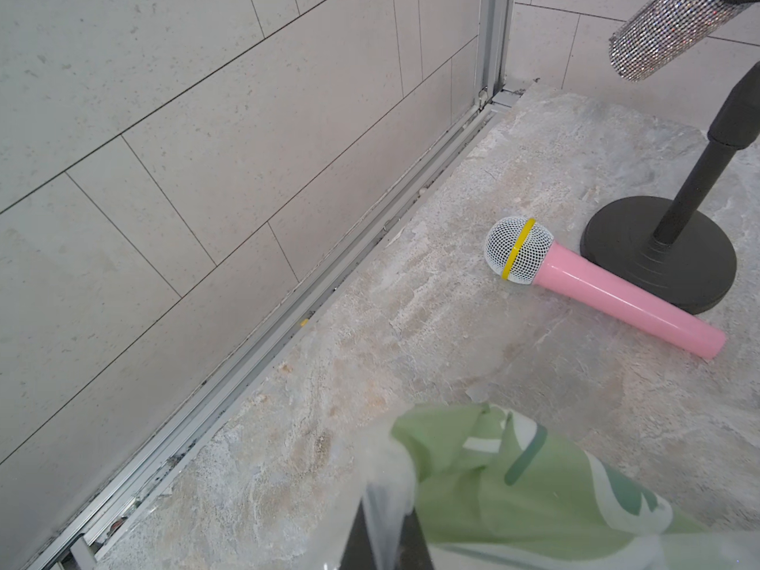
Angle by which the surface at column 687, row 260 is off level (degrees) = 6 degrees
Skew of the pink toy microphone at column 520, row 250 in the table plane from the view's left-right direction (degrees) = 28 degrees
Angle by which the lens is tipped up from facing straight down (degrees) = 35 degrees
